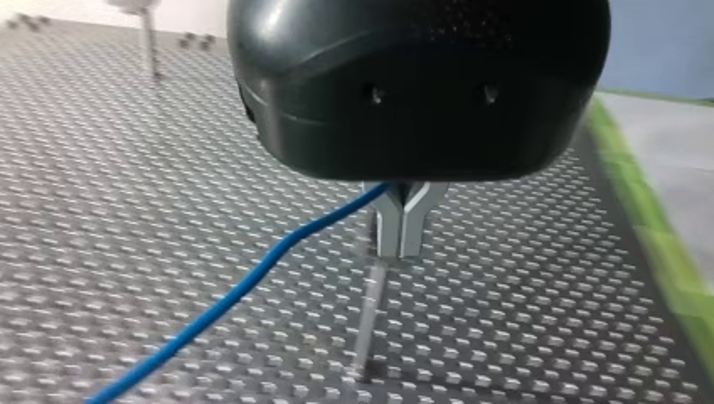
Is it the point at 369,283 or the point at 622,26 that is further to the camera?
the point at 622,26

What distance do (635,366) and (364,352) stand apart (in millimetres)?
200

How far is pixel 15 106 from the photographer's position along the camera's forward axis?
1.809 feet

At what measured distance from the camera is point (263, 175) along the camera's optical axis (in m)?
0.501

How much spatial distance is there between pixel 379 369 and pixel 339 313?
0.053 m

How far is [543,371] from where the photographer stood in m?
0.355

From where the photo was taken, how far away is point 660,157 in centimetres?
62.8

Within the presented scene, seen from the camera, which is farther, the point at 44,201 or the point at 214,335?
the point at 44,201

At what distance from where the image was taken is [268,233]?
0.436 m

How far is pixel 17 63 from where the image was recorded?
635 millimetres

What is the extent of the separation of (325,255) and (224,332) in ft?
0.347

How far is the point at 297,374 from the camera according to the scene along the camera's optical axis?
33.0cm

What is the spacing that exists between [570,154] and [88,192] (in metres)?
0.510

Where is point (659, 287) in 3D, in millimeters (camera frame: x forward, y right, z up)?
(436, 252, -59)

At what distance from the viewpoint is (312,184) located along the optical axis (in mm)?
499

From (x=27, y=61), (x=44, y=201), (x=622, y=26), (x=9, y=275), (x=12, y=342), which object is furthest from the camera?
(x=622, y=26)

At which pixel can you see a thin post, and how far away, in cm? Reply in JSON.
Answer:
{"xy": [369, 324], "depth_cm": 30.6}

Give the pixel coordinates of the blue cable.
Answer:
(253, 278)

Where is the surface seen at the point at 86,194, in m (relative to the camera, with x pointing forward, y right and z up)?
(0.450, -0.242, 0.021)
